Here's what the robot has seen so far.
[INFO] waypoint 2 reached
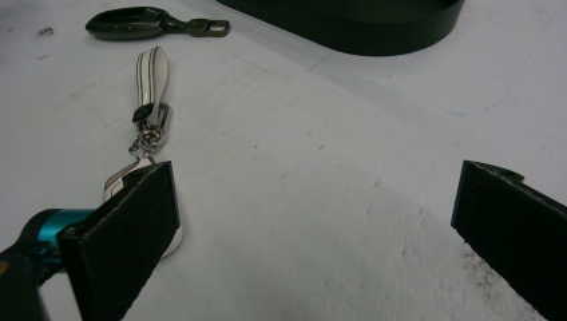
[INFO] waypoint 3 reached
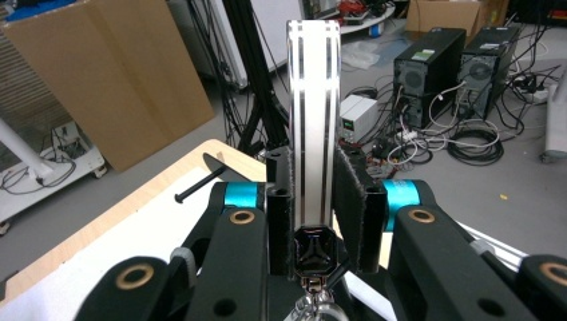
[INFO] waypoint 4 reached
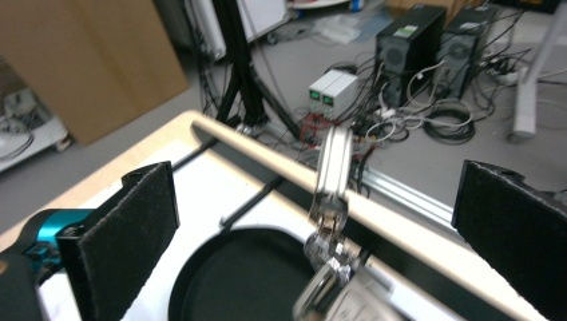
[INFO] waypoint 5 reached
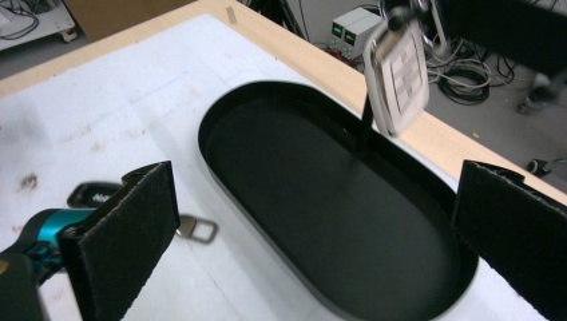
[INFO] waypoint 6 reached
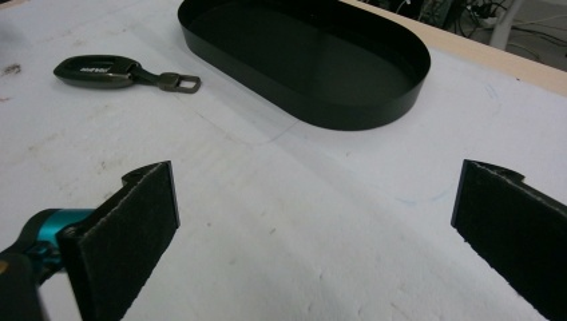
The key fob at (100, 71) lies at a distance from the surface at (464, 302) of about 361 mm.
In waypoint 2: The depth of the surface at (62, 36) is 320 mm.
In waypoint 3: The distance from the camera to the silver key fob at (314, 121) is 89 mm.
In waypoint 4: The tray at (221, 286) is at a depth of 319 mm.
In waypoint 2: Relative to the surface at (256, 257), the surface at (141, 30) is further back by 130 mm.
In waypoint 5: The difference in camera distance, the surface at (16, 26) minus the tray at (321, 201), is 1203 mm.
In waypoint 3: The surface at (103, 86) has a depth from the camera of 1501 mm.
